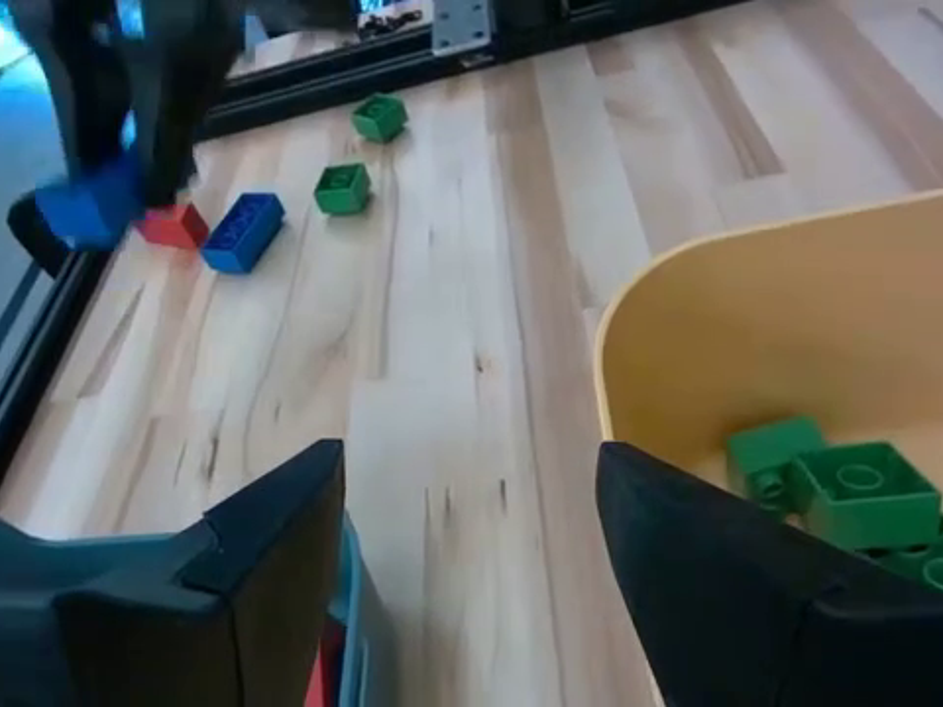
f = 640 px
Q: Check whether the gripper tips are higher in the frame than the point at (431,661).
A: Yes.
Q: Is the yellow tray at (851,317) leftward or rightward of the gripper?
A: The answer is right.
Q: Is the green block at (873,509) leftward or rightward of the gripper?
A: The answer is right.
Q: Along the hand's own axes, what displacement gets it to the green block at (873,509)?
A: Shift 0.131 m right, 0.055 m down and 0.072 m forward.
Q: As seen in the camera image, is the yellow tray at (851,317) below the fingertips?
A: No.
